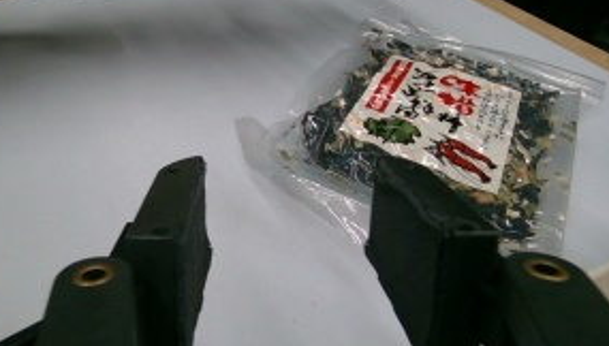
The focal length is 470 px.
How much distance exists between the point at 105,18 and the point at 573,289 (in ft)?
1.406

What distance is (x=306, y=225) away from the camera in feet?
0.869

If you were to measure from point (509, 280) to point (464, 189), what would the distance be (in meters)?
0.221

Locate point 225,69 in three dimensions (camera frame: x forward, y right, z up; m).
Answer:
(0.365, -0.064, 0.083)

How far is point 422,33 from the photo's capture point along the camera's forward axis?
0.431 meters

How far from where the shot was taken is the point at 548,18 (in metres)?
1.587

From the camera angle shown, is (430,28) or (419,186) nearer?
(419,186)

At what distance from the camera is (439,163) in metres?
0.292

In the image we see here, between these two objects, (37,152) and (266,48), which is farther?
(266,48)

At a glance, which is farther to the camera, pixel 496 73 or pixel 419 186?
pixel 496 73

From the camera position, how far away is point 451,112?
33.1 centimetres

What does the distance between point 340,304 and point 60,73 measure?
270 mm

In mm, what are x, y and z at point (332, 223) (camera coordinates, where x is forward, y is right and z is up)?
(268, 15, -28)

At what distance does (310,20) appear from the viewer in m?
0.440

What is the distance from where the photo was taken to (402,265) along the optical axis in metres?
0.089

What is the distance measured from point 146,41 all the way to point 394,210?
1.137ft

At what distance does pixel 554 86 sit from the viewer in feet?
1.232

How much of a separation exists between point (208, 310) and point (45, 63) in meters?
0.253

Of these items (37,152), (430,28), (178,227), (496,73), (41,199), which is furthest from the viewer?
(430,28)

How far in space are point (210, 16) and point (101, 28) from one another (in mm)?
99

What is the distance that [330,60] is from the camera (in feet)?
1.186

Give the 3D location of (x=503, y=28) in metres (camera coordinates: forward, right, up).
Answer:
(0.467, 0.189, 0.139)

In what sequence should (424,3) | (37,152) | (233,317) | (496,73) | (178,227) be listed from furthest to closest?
(424,3) → (496,73) → (37,152) → (233,317) → (178,227)
